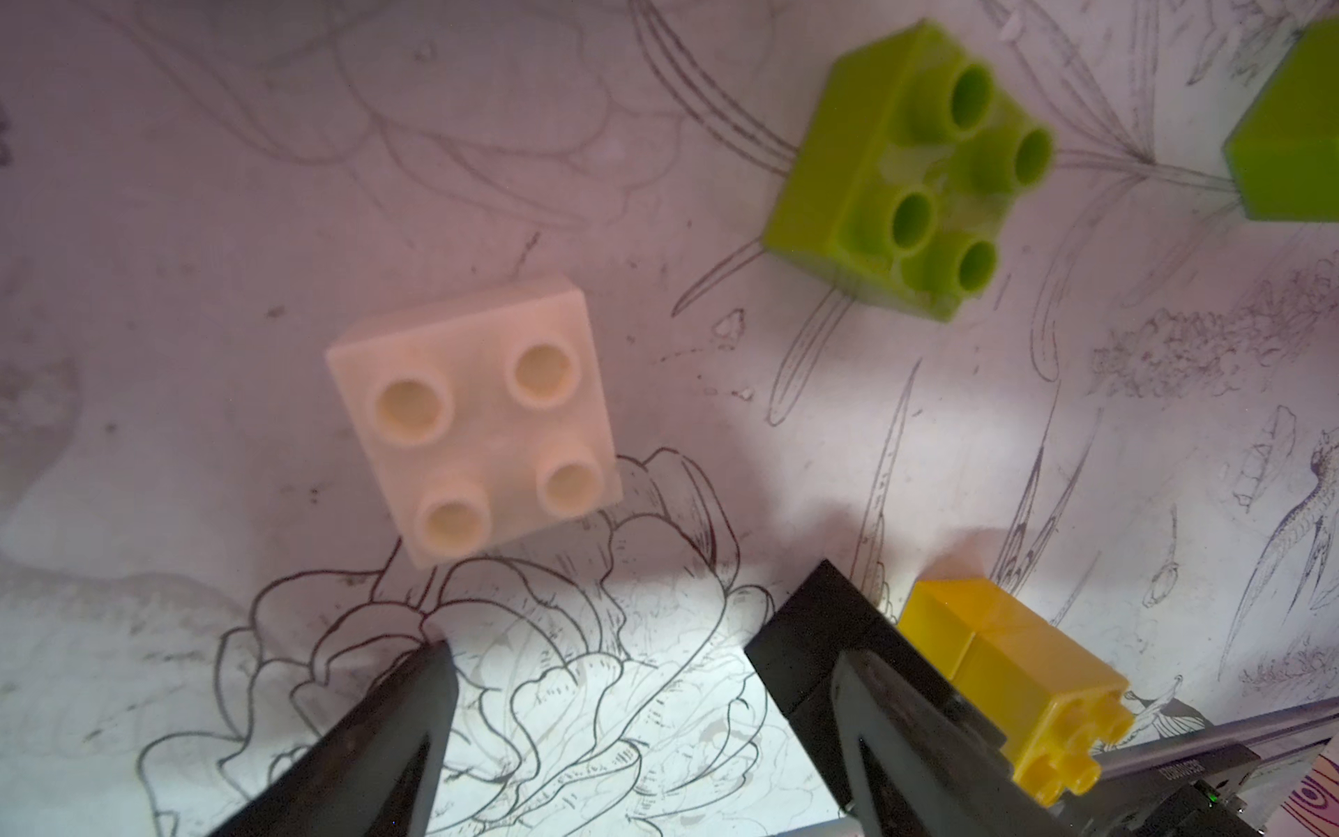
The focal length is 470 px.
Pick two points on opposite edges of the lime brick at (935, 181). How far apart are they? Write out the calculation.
True span ≈ 3.6 cm
Edge pixels: (812, 117), (1005, 218)
Span in pixels = √((1005 - 812)² + (218 - 117)²) = 218 px
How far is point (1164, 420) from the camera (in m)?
0.153
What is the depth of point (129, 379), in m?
0.065
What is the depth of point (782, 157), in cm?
8.4
